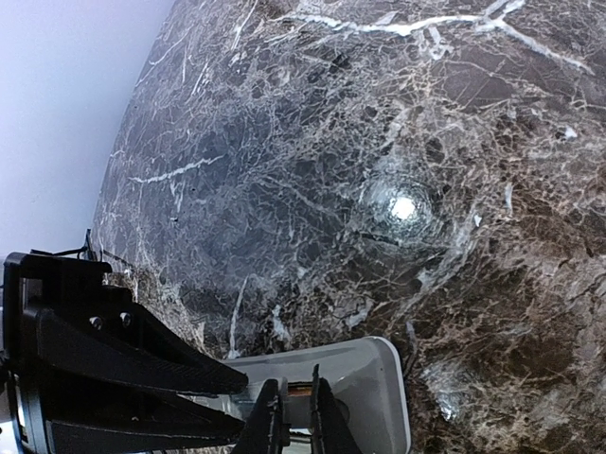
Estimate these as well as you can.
Prompt: Point 423,58: less than 5 cm from camera? (Y/N)
Response: N

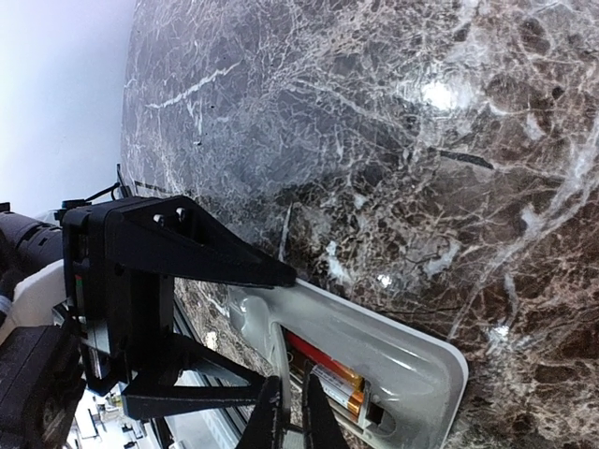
Prompt: Point 133,95: less than 23 cm from camera? (Y/N)
Response: N

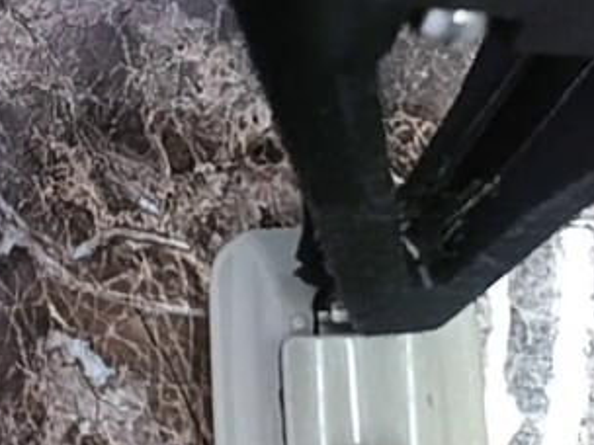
Prompt: Point 139,43: less than 8 cm from camera? (Y/N)
Response: N

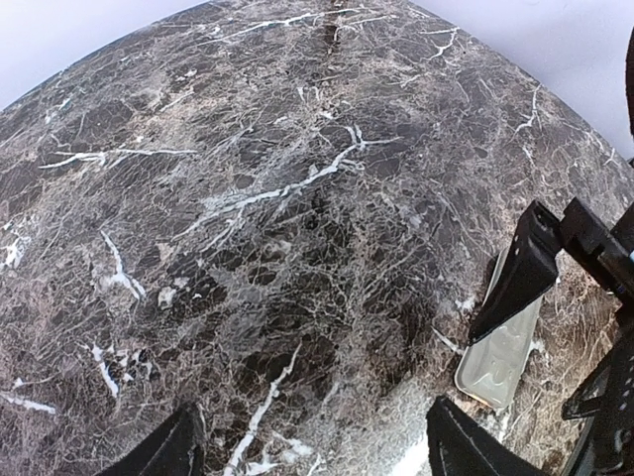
Prompt: Point 331,187: less than 46 cm from camera? (Y/N)
Response: Y

